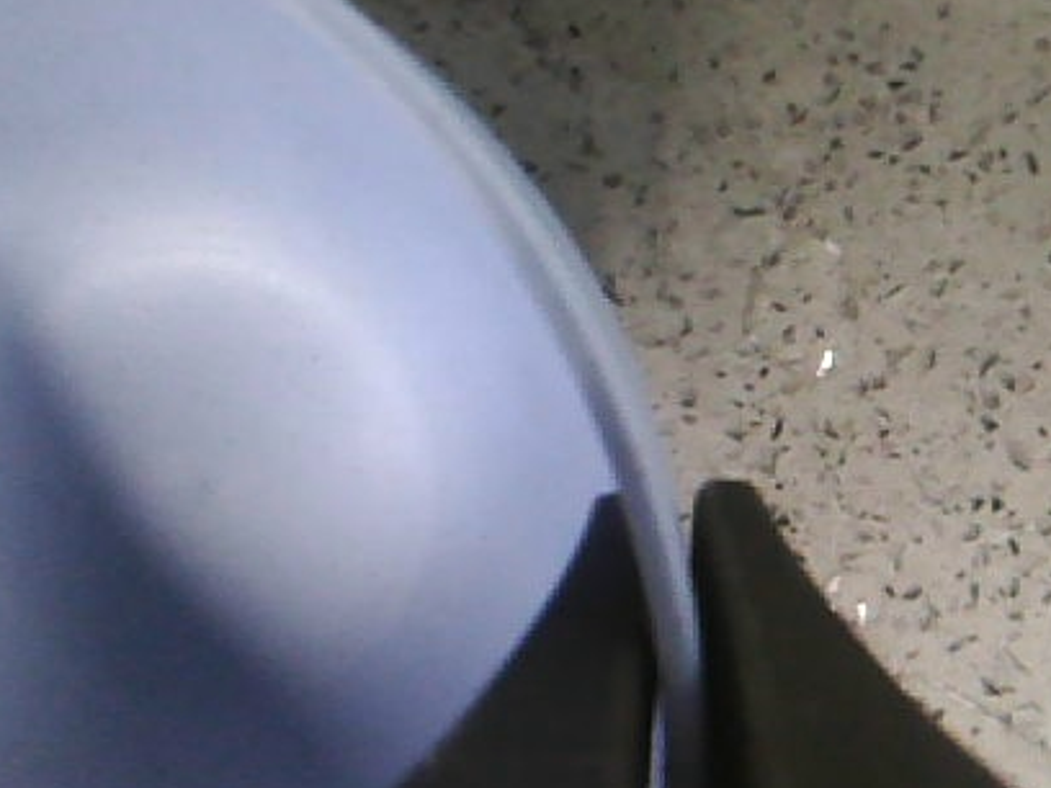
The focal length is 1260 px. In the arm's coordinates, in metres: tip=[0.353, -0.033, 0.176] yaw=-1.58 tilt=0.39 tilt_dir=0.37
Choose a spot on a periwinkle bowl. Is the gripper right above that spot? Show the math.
Periwinkle bowl: at (160, 372)
Where the gripper would land: (744, 473)
Error right in the image ≈ -0.063 m
Error up in the image ≈ 0.018 m
Image right, in the arm's axes = (cos(yaw), sin(yaw)) = (cos(-1.58), sin(-1.58)) = (-0.009, -1.000)
Image up, in the arm's axes = (-sin(yaw), cos(yaw)) = (1.000, -0.009)
Move = error right * image right + error up * image up = -0.063 * (-0.009, -1.000) + 0.018 * (1.000, -0.009) = (0.019, 0.063) m
Target = tip + move = (0.353, -0.033) + (0.019, 0.063) = (0.372, 0.030) m
Distance to move = sqrt(0.019^2 + 0.063^2) = 0.066 m
Lined up (within 0.02 m)? 0.066 >= 0.02, so no
